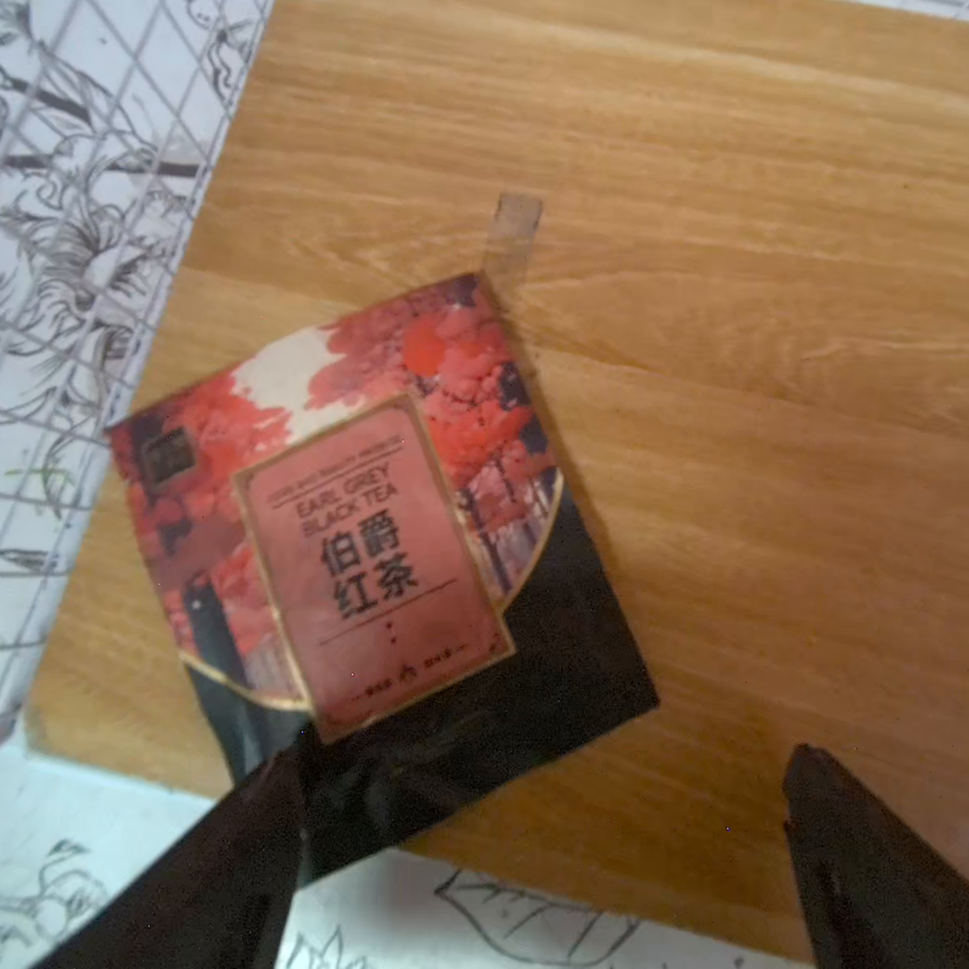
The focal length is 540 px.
**What's the along-axis gap between the gripper tips and the red-labelled tea bag located at column 370, row 553? Tell me briefly.**
Roughly 0.9 inches ahead of the tips.

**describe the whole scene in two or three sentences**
a flat packet with red trees, a pink label and a black lower part sits on a light brown wooden board. the board rests on a white surface printed with dark line drawings of plants and a lattice pattern. two dark gripper fingers reach in from the bottom corners, and the left one overlaps the packet's lower edge.

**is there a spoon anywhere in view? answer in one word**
no

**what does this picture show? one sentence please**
a red and black packet of earl grey black tea lies on a wooden board, with the dark tips of a gripper at the bottom of the view.

